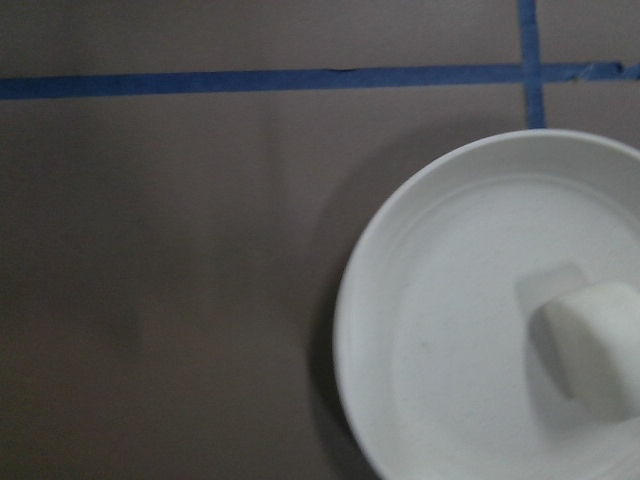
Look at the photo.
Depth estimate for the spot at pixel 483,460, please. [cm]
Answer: about 24.3 centimeters
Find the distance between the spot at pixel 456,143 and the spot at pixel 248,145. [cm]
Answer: about 11.0 centimeters
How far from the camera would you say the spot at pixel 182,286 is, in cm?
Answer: about 23.6 centimeters
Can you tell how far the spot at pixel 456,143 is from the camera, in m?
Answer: about 0.248 meters
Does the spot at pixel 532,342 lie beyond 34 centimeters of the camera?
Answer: no
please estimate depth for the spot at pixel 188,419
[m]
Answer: about 0.233 meters
